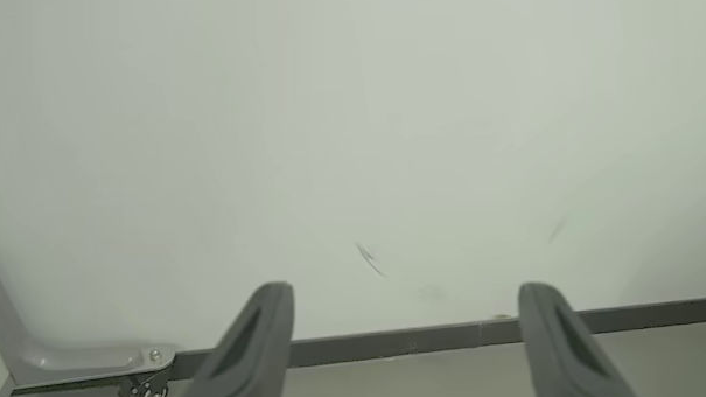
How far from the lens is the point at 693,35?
682 mm

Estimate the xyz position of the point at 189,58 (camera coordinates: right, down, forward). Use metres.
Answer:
(-0.184, -0.157, 0.686)

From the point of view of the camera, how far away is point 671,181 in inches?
29.96

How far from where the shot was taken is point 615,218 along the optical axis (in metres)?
0.783

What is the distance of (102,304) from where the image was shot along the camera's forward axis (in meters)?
0.806

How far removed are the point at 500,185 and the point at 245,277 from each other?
37.2 centimetres

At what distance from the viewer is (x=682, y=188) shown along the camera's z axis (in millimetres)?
766

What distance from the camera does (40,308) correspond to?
80.2cm

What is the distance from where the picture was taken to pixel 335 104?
710mm

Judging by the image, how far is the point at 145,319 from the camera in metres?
0.819

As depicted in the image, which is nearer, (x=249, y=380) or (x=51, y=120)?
(x=249, y=380)

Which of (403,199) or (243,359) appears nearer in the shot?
(243,359)

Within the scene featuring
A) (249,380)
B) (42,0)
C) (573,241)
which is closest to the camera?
(249,380)

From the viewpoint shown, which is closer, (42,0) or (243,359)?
(243,359)

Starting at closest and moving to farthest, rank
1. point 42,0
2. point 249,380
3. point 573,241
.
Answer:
point 249,380
point 42,0
point 573,241

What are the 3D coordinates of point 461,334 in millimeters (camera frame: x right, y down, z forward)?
(168, 211, 852)

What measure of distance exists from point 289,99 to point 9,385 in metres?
0.521

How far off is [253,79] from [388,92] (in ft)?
0.520

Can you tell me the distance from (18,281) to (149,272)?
17.0 cm

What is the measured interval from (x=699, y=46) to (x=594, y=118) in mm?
155

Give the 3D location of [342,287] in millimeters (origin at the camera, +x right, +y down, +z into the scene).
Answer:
(-14, 129, 814)

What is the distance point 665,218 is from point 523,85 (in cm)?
30.9

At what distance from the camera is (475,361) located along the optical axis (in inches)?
32.93
